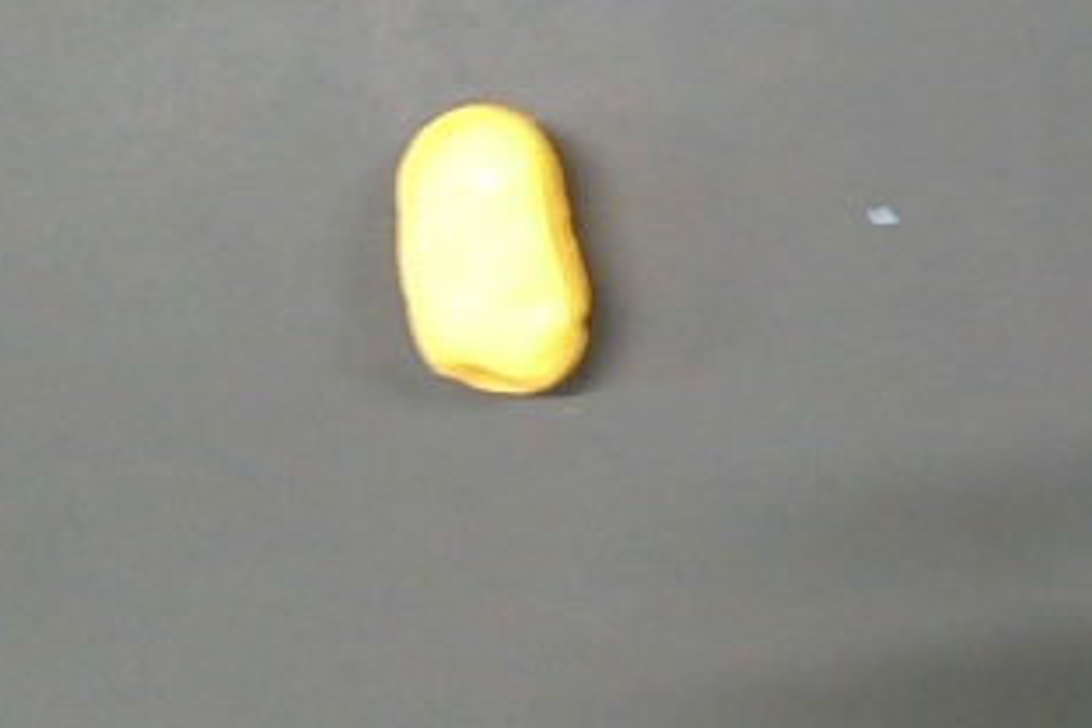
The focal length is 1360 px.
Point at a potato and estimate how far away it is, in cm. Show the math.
Location: (495, 250)
Edge pixels: (495, 106), (495, 393)
Span in pixels = 393 − 106 = 287 px
True span ≈ 9.1 cm
Depth = focal length × true span ÷ span in pixels = 1360 × 9.1 ÷ 287 = 43.1 cm
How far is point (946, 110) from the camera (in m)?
0.459
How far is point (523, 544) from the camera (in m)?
0.491
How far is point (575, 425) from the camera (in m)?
0.482
